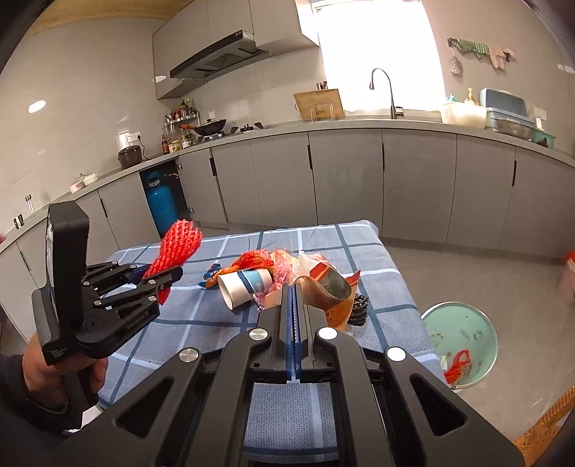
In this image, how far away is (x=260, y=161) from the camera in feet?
4.729

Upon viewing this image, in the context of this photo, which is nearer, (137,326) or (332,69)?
(137,326)

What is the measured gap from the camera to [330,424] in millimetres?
180

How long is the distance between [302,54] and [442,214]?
1.629 meters

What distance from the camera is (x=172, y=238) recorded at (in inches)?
9.31

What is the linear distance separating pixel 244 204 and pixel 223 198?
0.223 meters

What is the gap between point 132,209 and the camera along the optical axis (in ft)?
4.758

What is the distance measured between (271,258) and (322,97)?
4.904 ft

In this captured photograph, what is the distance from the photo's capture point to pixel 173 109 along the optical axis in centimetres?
206.9

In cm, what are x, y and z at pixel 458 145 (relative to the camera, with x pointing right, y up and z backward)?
(88.6, 47.0, -82.8)

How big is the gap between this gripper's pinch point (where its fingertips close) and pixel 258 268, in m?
0.278

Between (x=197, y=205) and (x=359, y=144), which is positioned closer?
(x=359, y=144)

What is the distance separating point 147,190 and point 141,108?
1.011 m

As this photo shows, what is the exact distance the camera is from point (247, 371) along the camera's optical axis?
2.42 inches

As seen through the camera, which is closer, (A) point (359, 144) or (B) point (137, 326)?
(B) point (137, 326)

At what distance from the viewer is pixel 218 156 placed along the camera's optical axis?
5.190 ft

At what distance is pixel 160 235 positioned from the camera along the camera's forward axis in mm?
1841

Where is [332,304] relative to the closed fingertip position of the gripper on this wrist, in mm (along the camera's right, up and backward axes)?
(27, -6, -2)

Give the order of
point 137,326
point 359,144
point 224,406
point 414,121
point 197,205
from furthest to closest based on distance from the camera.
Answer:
1. point 197,205
2. point 359,144
3. point 414,121
4. point 137,326
5. point 224,406

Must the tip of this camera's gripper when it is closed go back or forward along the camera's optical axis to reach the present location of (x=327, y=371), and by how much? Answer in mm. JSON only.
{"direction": "back", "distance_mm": 64}

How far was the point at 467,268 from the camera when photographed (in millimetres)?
972

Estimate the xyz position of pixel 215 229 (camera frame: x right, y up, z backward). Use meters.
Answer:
(-0.675, 0.059, -1.981)

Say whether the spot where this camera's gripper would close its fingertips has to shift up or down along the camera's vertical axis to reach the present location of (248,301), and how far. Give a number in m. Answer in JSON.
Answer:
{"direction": "down", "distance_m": 0.079}

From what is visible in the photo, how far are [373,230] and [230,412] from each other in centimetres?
61.3

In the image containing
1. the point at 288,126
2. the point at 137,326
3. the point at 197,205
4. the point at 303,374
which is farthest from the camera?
the point at 197,205

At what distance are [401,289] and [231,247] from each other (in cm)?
42.8

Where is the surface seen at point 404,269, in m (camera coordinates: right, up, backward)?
(0.648, -0.190, -1.113)
